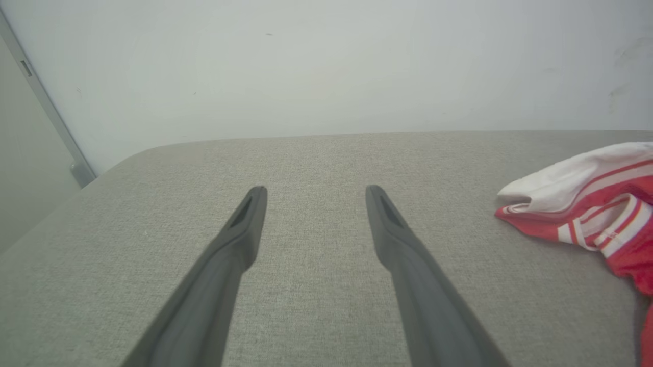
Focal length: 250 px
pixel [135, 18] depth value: 52.2 centimetres
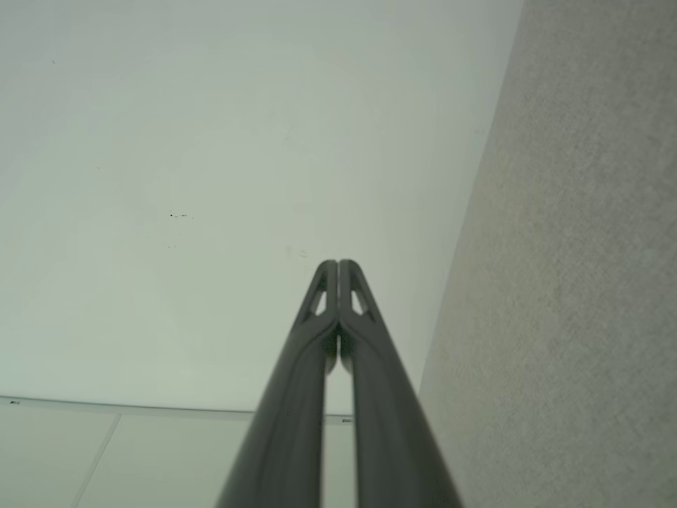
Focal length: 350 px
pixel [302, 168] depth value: 57.9 centimetres
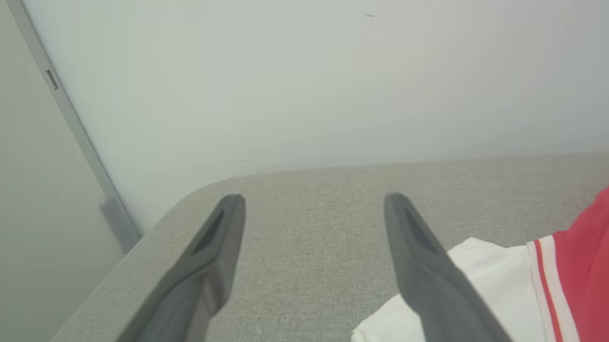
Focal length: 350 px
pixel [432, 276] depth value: 7.4 centimetres
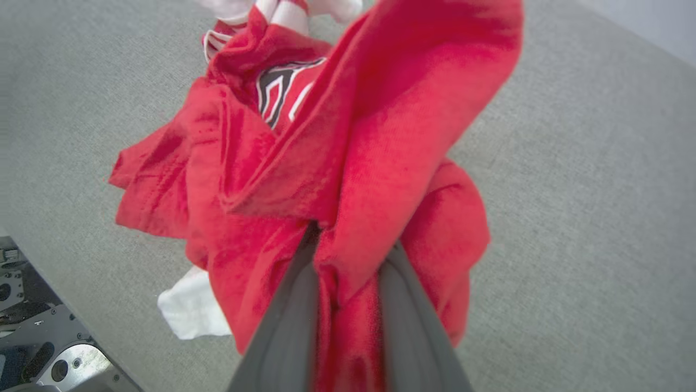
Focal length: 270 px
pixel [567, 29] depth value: 23.0 centimetres
